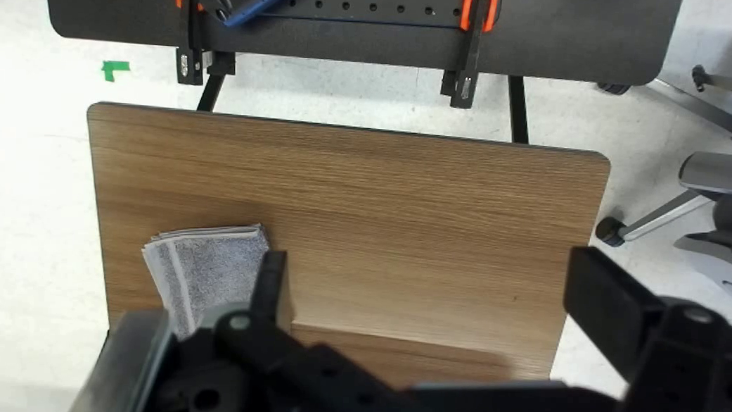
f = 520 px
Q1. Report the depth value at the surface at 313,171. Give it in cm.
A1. Its depth is about 62.0 centimeters.

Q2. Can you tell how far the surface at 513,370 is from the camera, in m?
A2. 0.688 meters from the camera.

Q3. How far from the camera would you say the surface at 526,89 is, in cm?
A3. The surface at 526,89 sits about 125.0 centimeters away.

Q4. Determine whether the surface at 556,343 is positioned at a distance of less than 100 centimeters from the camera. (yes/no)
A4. Yes.

